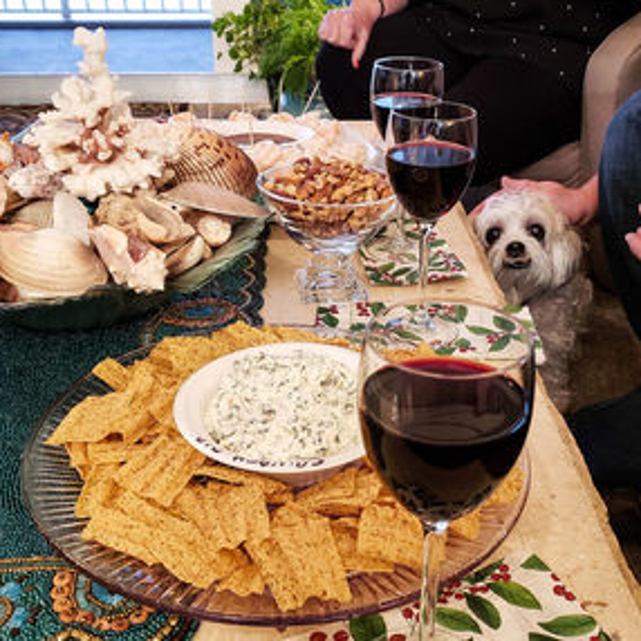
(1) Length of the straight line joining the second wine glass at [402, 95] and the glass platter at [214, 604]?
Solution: 24.7 inches
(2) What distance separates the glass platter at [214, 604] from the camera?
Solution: 25.8 inches
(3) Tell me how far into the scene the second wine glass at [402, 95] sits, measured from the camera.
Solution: 44.2 inches
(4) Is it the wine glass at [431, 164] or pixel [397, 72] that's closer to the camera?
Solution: The wine glass at [431, 164]
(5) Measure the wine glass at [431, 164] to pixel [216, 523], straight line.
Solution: 13.9 inches
